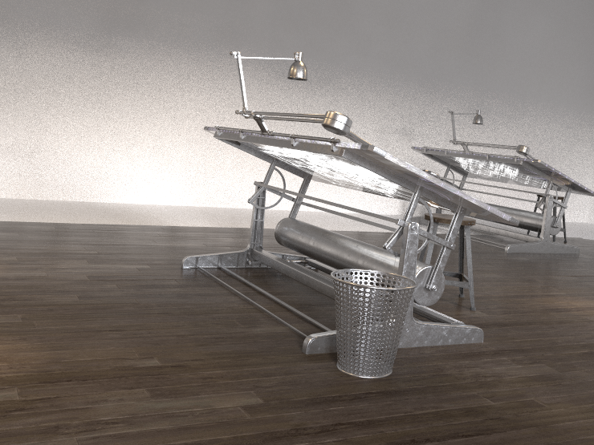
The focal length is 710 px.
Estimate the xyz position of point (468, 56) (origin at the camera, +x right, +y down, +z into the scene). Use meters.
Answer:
(2.32, -2.25, 9.42)

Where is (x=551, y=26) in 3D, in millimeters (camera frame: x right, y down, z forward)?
(3682, -2846, 10001)

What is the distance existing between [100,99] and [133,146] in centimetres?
59

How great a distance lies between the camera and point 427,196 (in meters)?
3.30

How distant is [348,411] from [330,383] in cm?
27

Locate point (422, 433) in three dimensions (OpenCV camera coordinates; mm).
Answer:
(408, 683, 2344)

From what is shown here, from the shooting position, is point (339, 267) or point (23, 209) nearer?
point (339, 267)

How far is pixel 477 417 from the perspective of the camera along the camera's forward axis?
8.27 feet

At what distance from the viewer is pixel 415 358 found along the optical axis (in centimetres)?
313

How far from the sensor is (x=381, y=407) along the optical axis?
253cm

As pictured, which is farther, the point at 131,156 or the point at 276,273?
the point at 131,156

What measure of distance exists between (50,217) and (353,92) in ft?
13.4

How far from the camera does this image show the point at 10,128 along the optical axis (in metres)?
7.07

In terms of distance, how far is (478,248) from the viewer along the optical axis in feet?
22.3

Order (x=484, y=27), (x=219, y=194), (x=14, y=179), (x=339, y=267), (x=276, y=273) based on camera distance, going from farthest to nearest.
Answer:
(x=484, y=27) > (x=219, y=194) > (x=14, y=179) > (x=276, y=273) > (x=339, y=267)

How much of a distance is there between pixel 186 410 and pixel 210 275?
2.05 m

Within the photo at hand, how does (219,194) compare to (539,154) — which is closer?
(219,194)

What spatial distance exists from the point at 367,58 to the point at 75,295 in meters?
5.96

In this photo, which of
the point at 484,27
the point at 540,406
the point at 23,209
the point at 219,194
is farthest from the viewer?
the point at 484,27

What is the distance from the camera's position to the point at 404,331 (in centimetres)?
327

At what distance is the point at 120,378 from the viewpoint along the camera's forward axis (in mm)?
2590

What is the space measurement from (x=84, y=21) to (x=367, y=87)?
345 cm

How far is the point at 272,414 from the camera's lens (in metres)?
2.39
